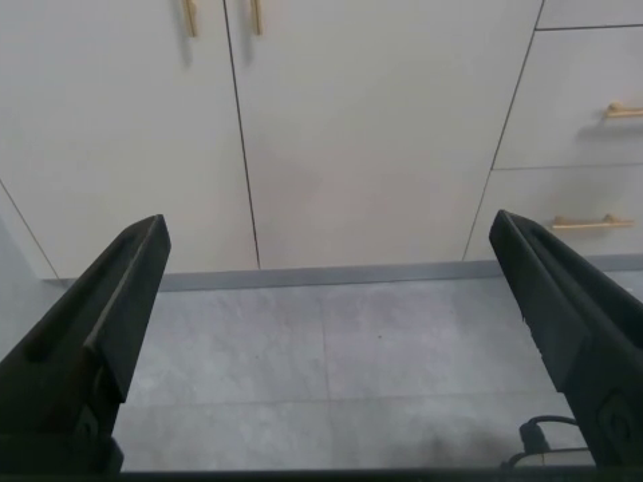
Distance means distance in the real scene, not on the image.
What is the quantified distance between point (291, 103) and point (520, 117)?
0.362 meters

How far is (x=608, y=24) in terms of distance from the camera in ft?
2.016

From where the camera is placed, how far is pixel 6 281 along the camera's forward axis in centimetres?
74.6

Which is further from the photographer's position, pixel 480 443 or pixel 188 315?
pixel 188 315

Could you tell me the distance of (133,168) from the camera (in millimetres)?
704

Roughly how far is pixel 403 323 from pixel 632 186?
1.636 feet

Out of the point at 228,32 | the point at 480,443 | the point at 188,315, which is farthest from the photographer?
the point at 188,315

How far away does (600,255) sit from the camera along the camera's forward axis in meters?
0.956

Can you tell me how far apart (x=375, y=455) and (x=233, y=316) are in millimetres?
408

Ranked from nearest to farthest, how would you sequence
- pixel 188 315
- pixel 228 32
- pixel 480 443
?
pixel 228 32, pixel 480 443, pixel 188 315

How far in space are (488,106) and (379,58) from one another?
0.193m

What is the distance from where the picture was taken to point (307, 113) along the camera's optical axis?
0.664 meters

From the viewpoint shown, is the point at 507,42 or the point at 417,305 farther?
the point at 417,305

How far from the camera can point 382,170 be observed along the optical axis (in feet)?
2.455

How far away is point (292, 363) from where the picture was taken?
85.7 centimetres

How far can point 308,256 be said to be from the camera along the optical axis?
877 mm

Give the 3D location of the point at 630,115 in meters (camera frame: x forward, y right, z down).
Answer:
(0.709, 0.489, -0.199)

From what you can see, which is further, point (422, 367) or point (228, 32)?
point (422, 367)

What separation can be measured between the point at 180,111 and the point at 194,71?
6.8cm

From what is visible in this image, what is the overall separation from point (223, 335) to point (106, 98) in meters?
0.510

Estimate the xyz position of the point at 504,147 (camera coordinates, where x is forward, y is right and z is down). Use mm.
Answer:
(736, 302, -154)

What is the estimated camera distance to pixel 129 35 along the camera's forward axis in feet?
1.856

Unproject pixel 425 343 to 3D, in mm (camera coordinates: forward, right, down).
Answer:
(894, 209, 209)
